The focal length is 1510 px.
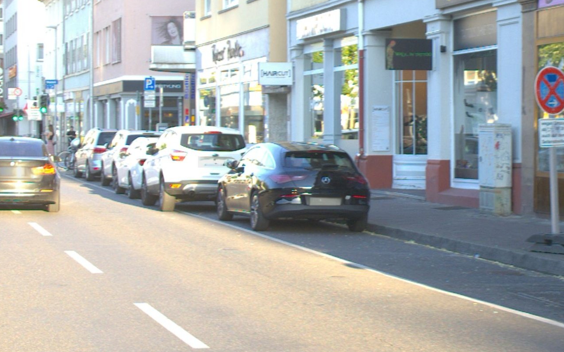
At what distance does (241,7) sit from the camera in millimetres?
47992

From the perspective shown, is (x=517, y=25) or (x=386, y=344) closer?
(x=386, y=344)

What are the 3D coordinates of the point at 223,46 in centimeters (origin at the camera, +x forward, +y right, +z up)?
(5083, -198, 435)

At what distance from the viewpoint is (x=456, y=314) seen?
1336cm

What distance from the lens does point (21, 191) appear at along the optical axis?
88.3ft

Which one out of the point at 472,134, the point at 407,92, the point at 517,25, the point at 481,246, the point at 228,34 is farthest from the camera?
the point at 228,34

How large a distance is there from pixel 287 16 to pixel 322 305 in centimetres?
2918

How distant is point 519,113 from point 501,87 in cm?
501

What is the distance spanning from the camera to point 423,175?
3294 cm

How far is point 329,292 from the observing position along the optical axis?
1503 cm

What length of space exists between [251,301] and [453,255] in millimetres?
6268

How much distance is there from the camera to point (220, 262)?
18084 millimetres

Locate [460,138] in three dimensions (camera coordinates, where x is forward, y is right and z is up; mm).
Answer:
(28703, 3410, 701)

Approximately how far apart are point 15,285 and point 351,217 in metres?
9.72

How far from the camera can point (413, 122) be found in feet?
110

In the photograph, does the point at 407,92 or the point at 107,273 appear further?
the point at 407,92

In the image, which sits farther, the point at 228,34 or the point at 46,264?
the point at 228,34

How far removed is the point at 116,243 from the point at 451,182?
9.75m

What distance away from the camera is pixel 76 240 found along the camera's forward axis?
21.4 metres

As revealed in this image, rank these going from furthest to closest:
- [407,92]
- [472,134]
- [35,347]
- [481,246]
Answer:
[407,92] → [472,134] → [481,246] → [35,347]

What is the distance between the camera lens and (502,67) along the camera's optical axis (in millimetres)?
30511

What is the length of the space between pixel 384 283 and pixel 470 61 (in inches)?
524

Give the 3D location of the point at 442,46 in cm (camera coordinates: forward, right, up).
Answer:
(2894, 309, 247)
